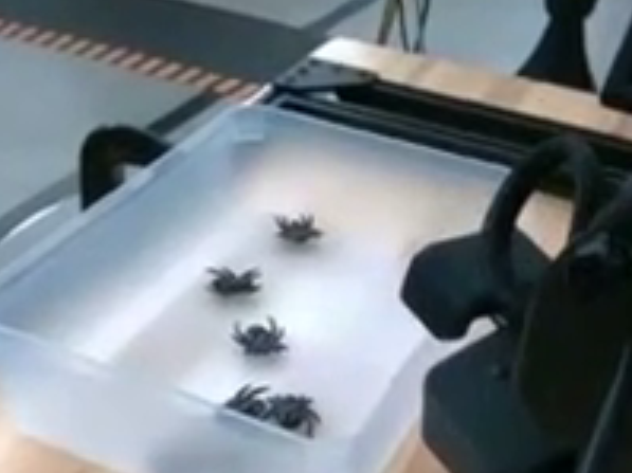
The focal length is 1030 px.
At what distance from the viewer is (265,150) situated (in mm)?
643

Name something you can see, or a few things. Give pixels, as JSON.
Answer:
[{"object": "clear tray", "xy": [157, 331]}]

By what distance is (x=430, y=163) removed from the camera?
23.77 inches

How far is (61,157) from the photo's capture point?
2492mm

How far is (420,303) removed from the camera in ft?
1.30

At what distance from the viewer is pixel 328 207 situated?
644 mm

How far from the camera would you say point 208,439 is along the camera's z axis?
401mm

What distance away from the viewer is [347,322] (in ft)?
1.79

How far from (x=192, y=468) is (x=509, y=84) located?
0.51 meters

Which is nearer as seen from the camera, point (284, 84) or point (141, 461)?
point (141, 461)

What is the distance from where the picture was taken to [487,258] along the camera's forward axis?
391 mm

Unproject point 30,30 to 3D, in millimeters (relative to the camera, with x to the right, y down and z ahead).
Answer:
(-853, -608, 3160)

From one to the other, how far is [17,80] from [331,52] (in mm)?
2139

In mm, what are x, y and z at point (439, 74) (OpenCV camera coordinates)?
(99, -127, 842)

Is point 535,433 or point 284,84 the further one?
point 284,84

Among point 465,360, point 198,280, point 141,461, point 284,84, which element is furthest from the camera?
point 284,84

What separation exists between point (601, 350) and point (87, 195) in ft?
1.54

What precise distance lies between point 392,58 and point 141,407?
1.721ft
